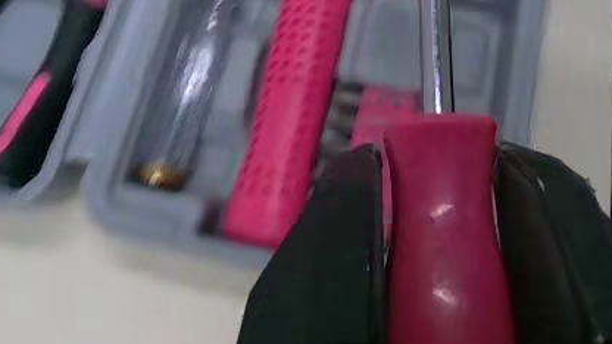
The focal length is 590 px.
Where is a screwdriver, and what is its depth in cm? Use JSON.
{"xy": [272, 185], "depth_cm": 17.0}
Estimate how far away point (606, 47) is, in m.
0.207
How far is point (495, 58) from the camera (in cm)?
19.5
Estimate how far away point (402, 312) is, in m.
0.079
